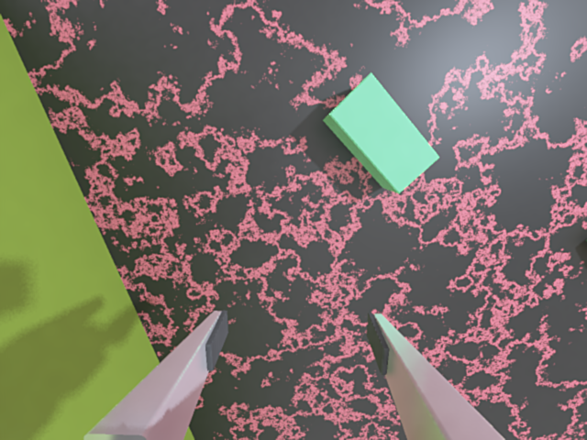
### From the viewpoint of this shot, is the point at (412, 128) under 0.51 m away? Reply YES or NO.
YES.

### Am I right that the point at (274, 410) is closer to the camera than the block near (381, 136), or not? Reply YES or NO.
NO.

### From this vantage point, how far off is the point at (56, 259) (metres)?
0.286 m.

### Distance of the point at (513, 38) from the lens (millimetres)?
309 mm.

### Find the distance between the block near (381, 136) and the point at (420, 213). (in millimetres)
133 mm.

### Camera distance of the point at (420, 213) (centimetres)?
35.7 cm.

